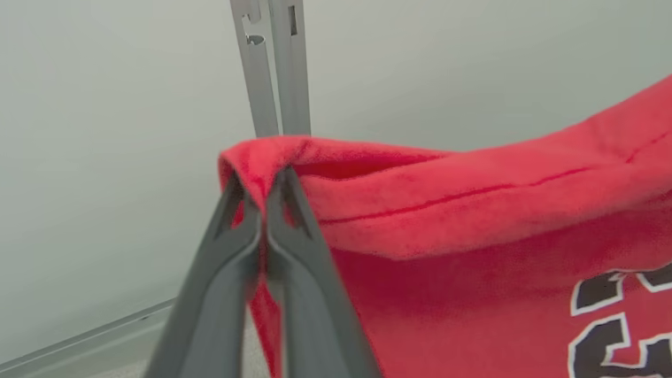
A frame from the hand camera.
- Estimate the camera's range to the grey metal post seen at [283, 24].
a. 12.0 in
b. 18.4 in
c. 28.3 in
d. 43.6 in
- b. 18.4 in
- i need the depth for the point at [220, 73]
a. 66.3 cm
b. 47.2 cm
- b. 47.2 cm
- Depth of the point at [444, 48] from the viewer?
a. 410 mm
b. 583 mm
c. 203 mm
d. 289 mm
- b. 583 mm
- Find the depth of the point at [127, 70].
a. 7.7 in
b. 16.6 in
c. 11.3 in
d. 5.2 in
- b. 16.6 in
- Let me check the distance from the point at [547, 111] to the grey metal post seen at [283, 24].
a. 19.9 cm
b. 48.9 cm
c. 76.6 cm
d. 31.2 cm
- b. 48.9 cm
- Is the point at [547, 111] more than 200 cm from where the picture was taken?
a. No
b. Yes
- a. No
